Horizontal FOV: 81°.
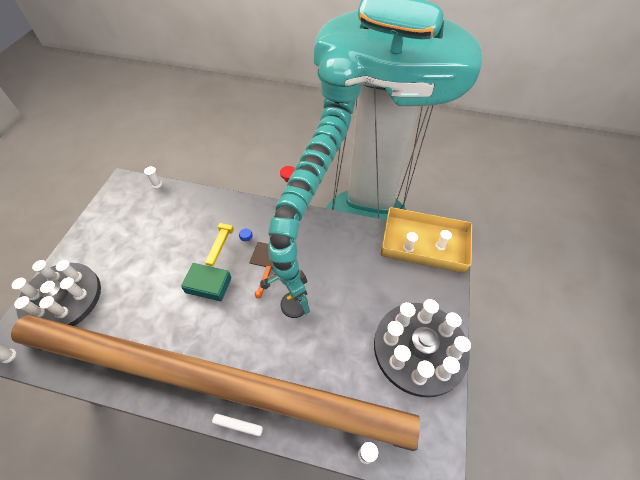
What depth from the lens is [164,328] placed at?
4.137 feet

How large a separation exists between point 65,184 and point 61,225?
14.41 inches

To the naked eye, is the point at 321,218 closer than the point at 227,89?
Yes

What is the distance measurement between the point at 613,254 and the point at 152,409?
260.4cm

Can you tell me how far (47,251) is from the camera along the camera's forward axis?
227.8 centimetres

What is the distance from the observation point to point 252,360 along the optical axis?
120.3 centimetres

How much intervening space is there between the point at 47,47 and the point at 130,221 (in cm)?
325.1

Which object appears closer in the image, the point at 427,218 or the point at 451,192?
the point at 427,218

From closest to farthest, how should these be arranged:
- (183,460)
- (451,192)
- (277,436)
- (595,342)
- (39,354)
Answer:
(277,436) → (39,354) → (183,460) → (595,342) → (451,192)

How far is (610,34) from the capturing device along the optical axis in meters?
2.407

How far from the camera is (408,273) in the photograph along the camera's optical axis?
1385 mm

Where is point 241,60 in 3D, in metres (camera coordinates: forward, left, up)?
(3.193, 0.667, 1.525)

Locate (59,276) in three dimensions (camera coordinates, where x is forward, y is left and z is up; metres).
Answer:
(1.336, 0.926, -0.130)

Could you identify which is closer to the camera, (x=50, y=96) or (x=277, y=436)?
(x=277, y=436)

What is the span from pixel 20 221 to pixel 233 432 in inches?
87.75

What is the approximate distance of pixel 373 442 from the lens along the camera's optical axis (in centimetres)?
107.4

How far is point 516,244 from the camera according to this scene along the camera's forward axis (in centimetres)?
232.8

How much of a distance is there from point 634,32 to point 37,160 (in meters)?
4.101

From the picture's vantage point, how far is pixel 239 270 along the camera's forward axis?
1.388m

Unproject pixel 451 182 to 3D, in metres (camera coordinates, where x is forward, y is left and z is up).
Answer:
(2.618, -0.916, 0.400)

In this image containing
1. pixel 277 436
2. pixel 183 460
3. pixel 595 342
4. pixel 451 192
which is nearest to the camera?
pixel 277 436

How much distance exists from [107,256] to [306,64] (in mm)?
2343

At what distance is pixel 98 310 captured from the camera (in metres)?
1.296
